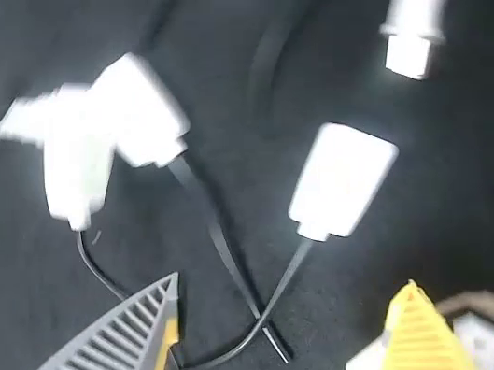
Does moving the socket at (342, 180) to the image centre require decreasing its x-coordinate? yes
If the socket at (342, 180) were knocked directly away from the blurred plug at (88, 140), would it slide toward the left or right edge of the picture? right
